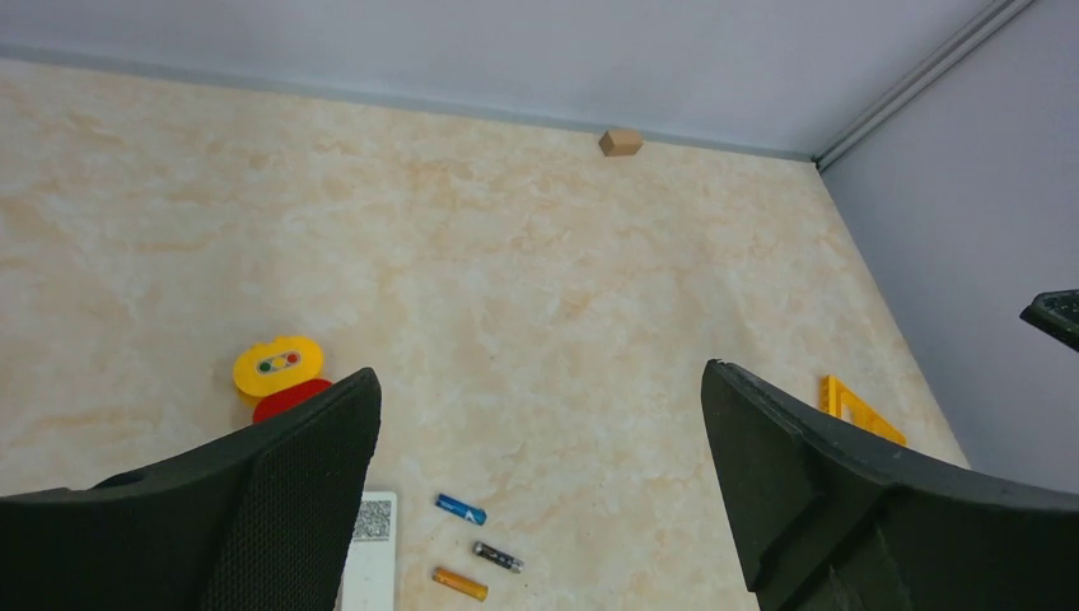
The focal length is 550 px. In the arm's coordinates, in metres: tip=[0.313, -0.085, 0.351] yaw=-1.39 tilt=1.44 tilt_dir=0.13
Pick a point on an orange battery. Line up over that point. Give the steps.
Orange battery: at (462, 584)
Spot straight below the gripper: (381, 547)
Gap right in the image: about 0.065 m
Gap up in the image: about -0.022 m
Image right, in the arm's axes = (cos(yaw), sin(yaw)) = (cos(-1.39), sin(-1.39)) = (0.180, -0.984)
Image up, in the arm's axes = (-sin(yaw), cos(yaw)) = (0.984, 0.180)
Move = gap right * image right + gap up * image up = 0.065 * (0.180, -0.984) + (-0.022) * (0.984, 0.180) = (-0.010, -0.068) m
Target = tip + move = (0.313, -0.085) + (-0.010, -0.068) = (0.303, -0.153) m
Length of the move = sqrt((-0.010)^2 + (-0.068)^2) = 0.069 m
Lined up already (within 0.02 m)? 0.069 >= 0.02, so no
